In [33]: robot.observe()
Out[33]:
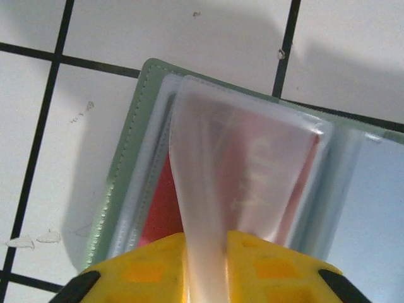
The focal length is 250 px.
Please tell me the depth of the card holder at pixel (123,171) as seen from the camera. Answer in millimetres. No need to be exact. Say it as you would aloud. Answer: one hundred nine millimetres
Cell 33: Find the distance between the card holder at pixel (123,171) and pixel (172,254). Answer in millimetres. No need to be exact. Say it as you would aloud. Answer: forty-nine millimetres
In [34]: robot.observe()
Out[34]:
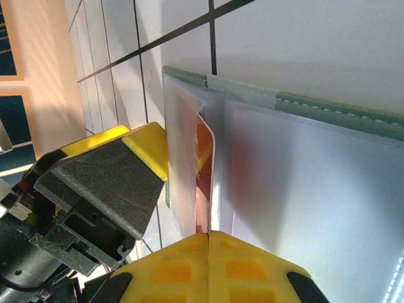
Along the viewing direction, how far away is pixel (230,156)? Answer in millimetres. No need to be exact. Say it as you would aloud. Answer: one hundred seventeen millimetres
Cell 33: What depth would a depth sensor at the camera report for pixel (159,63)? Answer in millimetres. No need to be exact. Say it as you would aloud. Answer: one hundred ten millimetres
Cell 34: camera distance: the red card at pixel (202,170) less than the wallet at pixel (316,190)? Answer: no
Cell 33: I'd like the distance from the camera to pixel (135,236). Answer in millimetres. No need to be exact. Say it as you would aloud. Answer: one hundred eight millimetres
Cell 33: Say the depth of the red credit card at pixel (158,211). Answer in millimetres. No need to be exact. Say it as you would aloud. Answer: one hundred seven millimetres
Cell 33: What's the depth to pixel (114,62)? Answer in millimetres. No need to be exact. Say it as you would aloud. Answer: one hundred eleven millimetres
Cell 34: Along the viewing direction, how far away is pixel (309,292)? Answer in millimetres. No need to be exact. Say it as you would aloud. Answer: fifty-five millimetres
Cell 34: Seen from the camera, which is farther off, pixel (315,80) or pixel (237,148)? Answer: pixel (237,148)
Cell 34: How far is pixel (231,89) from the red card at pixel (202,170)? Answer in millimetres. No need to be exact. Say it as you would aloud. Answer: thirty-seven millimetres
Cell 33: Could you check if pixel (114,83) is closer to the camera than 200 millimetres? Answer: yes
